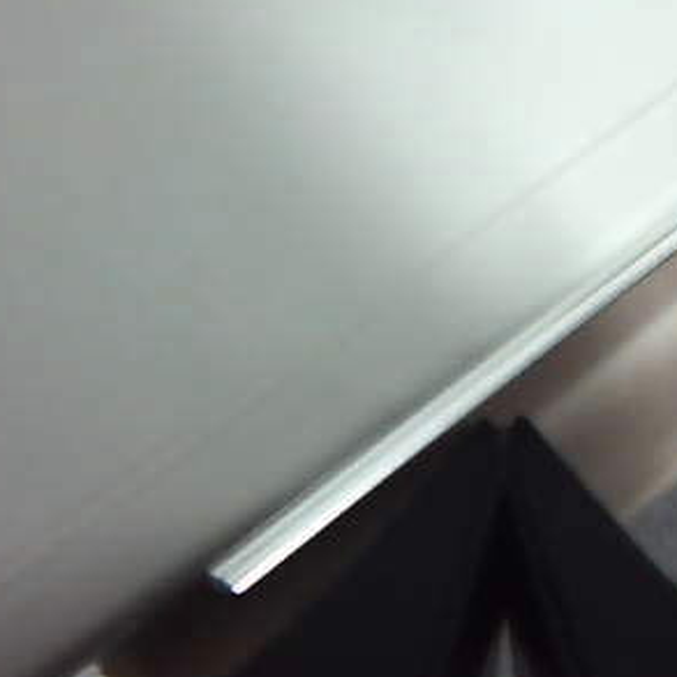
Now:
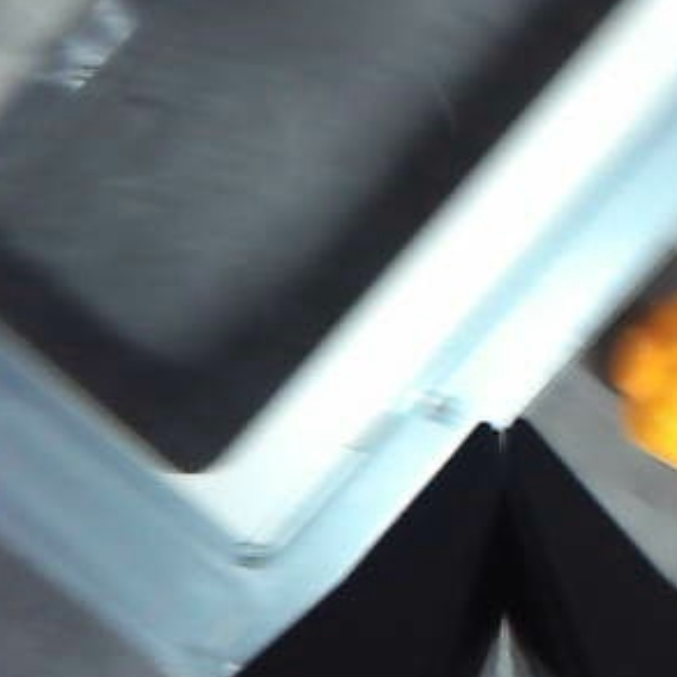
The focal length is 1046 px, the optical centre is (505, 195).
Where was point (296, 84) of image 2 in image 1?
hidden
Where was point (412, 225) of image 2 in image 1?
out of view
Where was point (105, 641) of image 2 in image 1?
out of view
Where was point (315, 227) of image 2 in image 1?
out of view
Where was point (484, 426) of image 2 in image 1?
on the gripper
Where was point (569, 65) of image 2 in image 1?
out of view
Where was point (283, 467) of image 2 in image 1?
out of view
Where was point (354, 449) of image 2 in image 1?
out of view
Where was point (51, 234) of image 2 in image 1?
out of view
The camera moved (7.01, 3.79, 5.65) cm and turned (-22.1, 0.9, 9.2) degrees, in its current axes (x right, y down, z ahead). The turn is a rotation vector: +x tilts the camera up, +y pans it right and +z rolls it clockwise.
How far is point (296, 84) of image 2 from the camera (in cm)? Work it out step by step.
In image 1: hidden, so can't triangulate
Estimated depth ~ 27.3 cm
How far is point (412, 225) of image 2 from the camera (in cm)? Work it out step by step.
In image 1: out of view, so can't triangulate
Estimated depth ~ 27.9 cm
